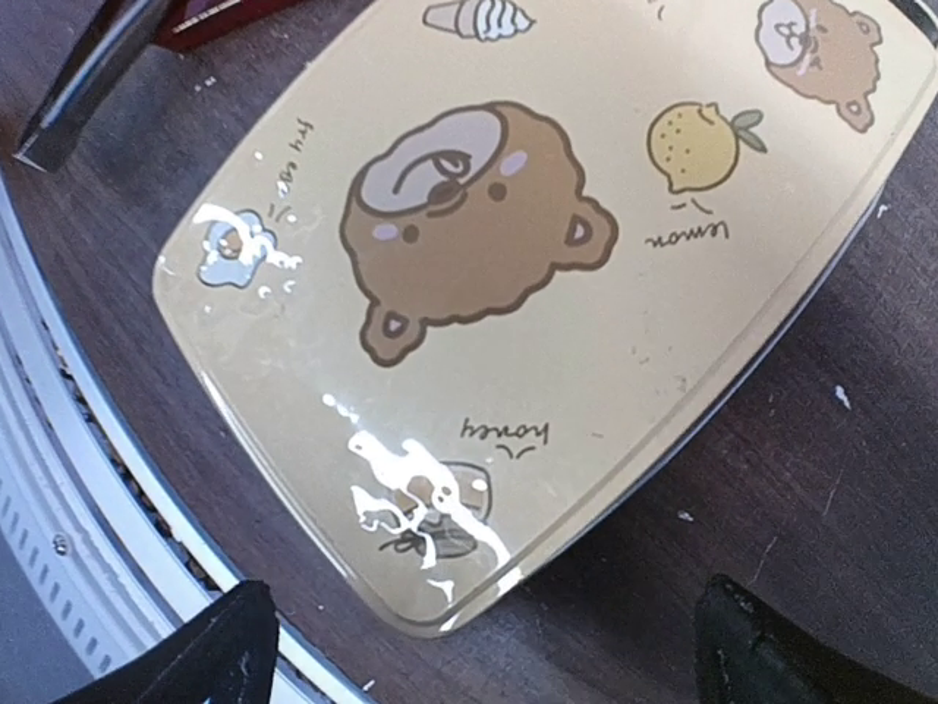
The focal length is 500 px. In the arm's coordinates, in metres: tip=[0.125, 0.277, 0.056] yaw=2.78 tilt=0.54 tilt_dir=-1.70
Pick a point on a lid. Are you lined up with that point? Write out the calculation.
Lid: at (516, 231)
Where the gripper would land: (484, 615)
Error right in the image ≈ 0.008 m
Error up in the image ≈ 0.078 m
Image right, in the arm's axes = (cos(yaw), sin(yaw)) = (cos(2.78), sin(2.78)) = (-0.935, 0.354)
Image up, in the arm's axes = (-sin(yaw), cos(yaw)) = (-0.354, -0.935)
Move = error right × image right + error up × image up = 0.008 × (-0.935, 0.354) + 0.078 × (-0.354, -0.935) = (-0.035, -0.070) m
Goal = tip + move = (0.125, 0.277) + (-0.035, -0.070) = (0.090, 0.207) m
Length of the move = √((-0.035)² + (-0.070)²) = 0.078 m
Lined up (within 0.02 m)? 0.078 ≥ 0.02, so no
